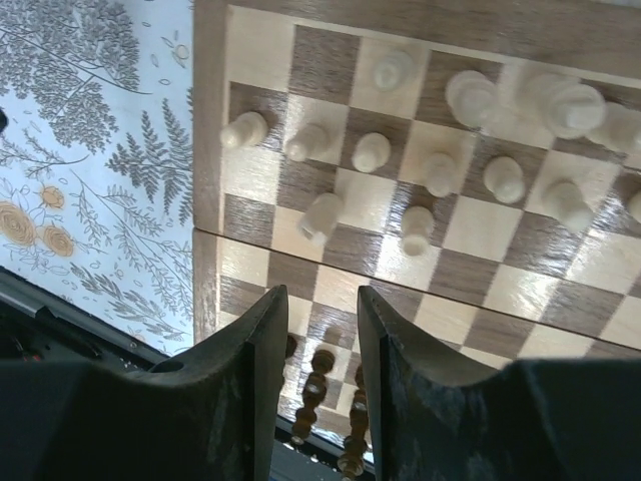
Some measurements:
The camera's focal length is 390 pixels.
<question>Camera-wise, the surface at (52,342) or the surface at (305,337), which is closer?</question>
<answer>the surface at (305,337)</answer>
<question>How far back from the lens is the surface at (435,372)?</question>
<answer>approx. 68 millimetres</answer>
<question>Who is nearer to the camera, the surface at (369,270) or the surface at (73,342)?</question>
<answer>the surface at (369,270)</answer>
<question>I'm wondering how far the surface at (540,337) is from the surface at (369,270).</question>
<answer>approx. 101 millimetres</answer>
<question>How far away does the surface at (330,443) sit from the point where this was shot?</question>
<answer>approx. 344 millimetres</answer>
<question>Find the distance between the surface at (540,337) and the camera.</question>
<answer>approx. 214 millimetres</answer>
